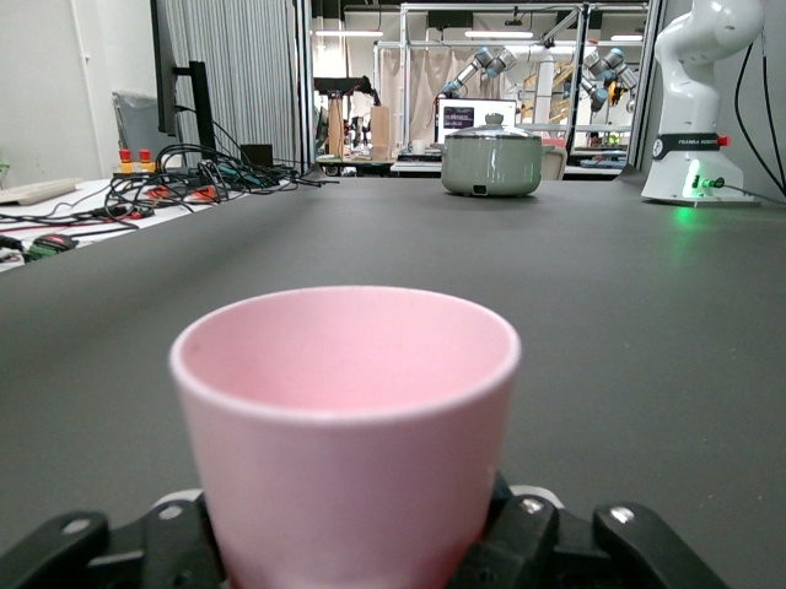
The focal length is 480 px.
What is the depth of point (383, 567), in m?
0.090
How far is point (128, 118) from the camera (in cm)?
233.0
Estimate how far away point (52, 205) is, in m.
0.981
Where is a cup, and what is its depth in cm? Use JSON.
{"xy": [350, 463], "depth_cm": 8.1}
